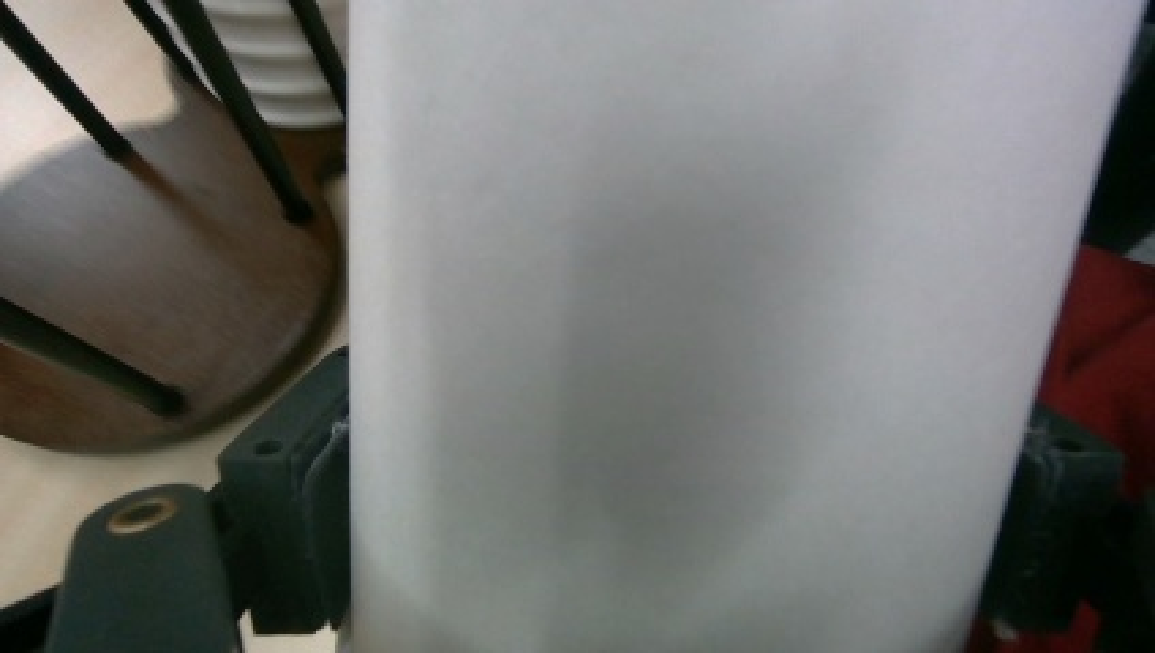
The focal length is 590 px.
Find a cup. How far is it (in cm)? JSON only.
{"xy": [734, 314], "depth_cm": 4.5}
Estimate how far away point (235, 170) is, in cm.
18.5
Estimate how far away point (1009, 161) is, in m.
0.04
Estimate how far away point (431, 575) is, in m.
0.05
